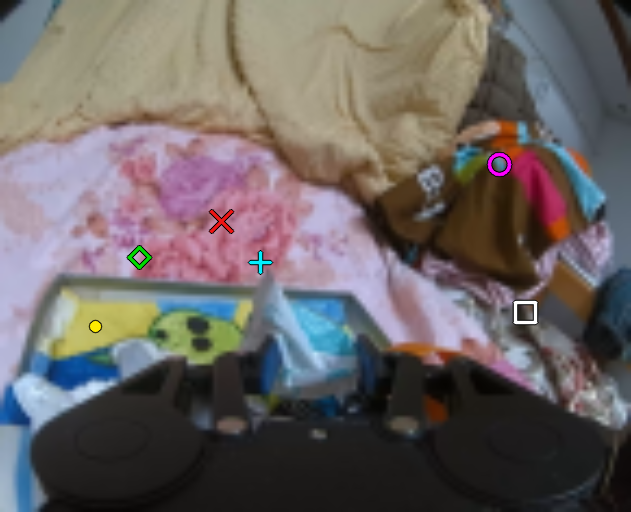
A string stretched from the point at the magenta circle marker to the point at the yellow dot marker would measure sixty-four centimetres.
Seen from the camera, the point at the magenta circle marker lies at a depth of forty-four centimetres.
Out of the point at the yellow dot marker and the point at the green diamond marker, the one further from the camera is the point at the green diamond marker.
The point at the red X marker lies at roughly forty-one centimetres from the camera.
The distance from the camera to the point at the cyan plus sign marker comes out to forty-one centimetres.
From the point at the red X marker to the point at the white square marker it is fifty centimetres.
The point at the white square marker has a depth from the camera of thirty-nine centimetres.
